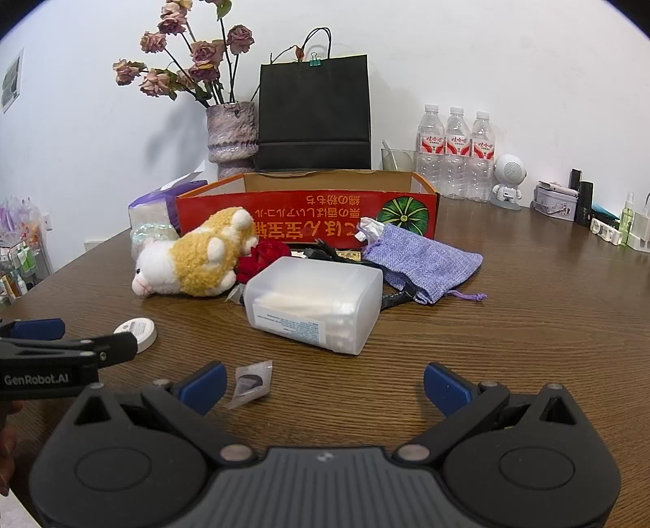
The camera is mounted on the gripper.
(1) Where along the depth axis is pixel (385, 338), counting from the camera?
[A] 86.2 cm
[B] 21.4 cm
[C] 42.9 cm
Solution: [B]
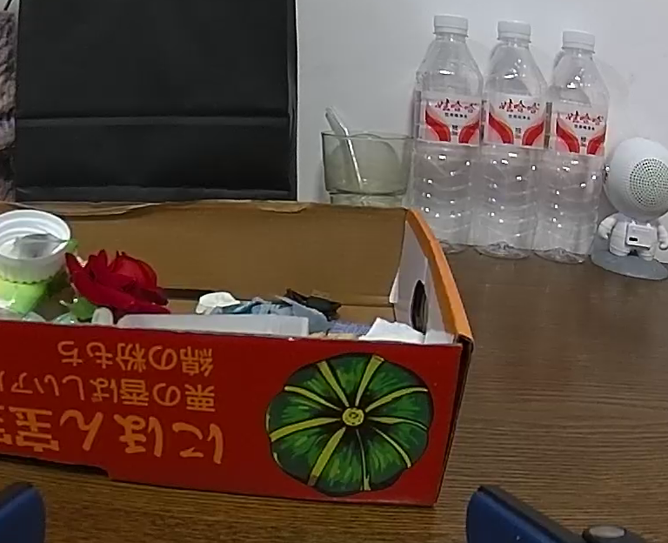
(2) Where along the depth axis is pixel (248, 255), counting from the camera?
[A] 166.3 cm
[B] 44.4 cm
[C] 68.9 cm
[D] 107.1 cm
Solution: [B]
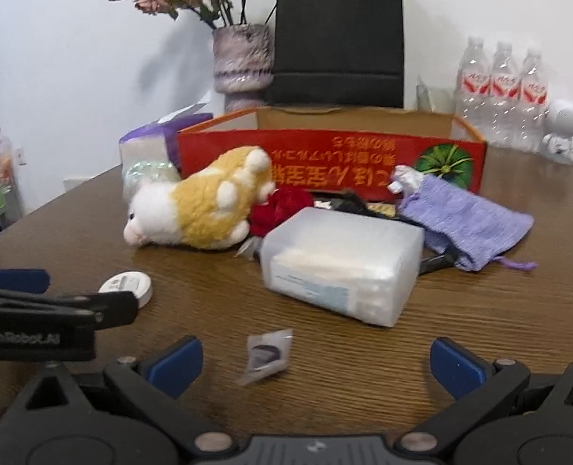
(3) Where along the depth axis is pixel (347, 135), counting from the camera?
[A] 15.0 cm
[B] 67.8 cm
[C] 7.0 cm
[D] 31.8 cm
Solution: [D]
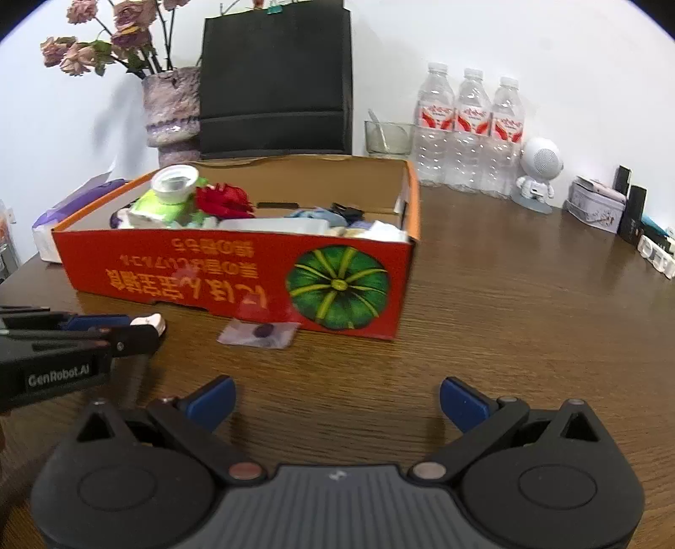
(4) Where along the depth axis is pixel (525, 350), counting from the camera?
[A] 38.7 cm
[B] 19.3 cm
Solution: [B]
